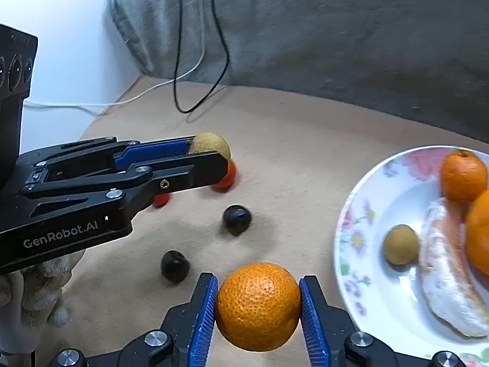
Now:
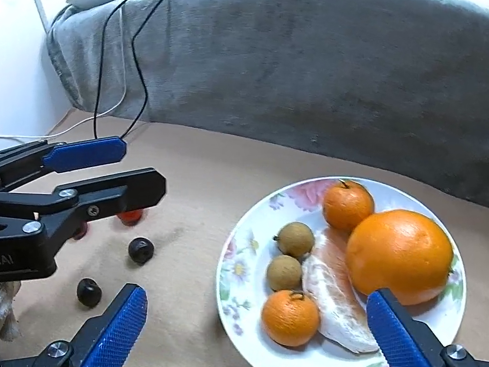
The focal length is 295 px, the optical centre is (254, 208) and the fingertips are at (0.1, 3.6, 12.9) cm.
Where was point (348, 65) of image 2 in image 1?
[456, 30]
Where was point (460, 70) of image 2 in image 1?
out of view
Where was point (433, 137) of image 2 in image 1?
out of view
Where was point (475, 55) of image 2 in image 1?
out of view
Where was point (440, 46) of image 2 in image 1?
out of view
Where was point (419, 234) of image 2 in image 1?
out of view
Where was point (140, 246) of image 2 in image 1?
[236, 215]
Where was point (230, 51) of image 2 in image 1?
[328, 9]
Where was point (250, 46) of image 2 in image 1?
[350, 4]
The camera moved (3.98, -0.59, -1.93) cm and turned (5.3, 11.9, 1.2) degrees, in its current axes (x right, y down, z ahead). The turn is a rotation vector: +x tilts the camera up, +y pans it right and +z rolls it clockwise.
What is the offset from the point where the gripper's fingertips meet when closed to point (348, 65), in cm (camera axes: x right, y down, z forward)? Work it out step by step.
Match in image 1: (456, 30)
Lens distortion: too large to triangulate
Depth: about 22.1 cm
Right of the camera: about 8.0 cm
Down from the camera: about -12.1 cm
From the fingertips = (right, down, depth) - fingertips = (8.0, -12.1, 22.1) - (0.1, 3.6, 12.9) = (7.9, -15.7, 9.2) cm
Would the fingertips close on that exact spot? no
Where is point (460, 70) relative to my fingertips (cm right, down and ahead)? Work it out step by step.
Match in image 1: out of view, so can't triangulate
Depth: about 16.9 cm
Right of the camera: about 16.0 cm
Down from the camera: about -10.7 cm
From the fingertips = (right, down, depth) - fingertips = (16.0, -10.7, 16.9) - (0.1, 3.6, 12.9) = (15.9, -14.3, 4.0) cm
Would the fingertips close on that exact spot? no
